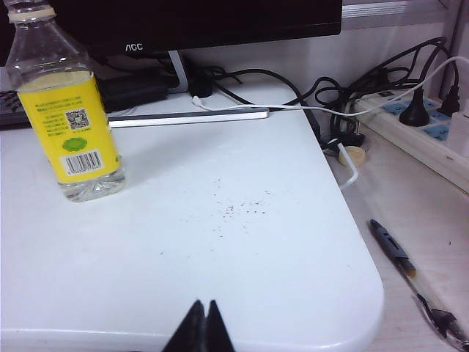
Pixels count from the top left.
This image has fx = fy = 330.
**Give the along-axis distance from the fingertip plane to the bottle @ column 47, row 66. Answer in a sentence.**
The gripper's remaining advance to be level with the bottle @ column 47, row 66 is 19.6 cm.

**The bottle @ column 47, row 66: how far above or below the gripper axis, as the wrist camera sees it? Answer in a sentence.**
The gripper's vertical error to the bottle @ column 47, row 66, expressed in its own frame, is 1.9 cm up.

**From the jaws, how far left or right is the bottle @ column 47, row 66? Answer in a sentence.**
The lateral offset of the bottle @ column 47, row 66 from the gripper fingertips is 14.1 cm left.

